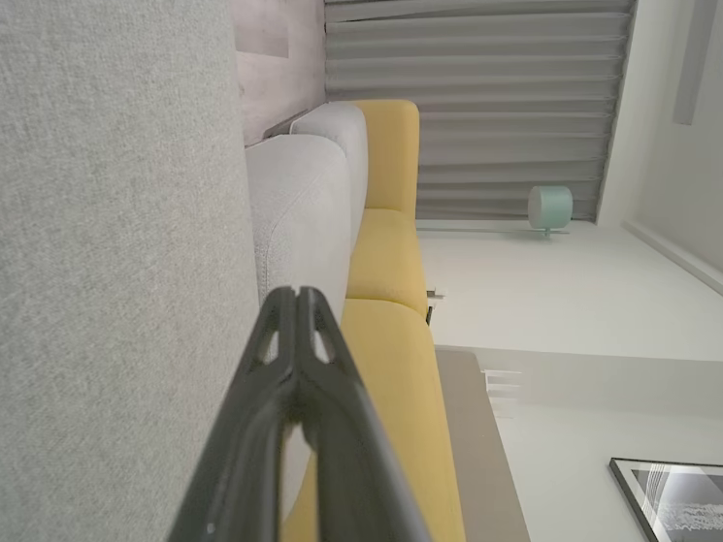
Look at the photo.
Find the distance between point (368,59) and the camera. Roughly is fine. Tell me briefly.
It's roughly 3.4 m from the lens.

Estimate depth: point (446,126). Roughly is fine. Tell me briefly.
3.6 m or so.

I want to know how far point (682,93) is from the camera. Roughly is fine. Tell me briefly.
Depth: 3.3 m.

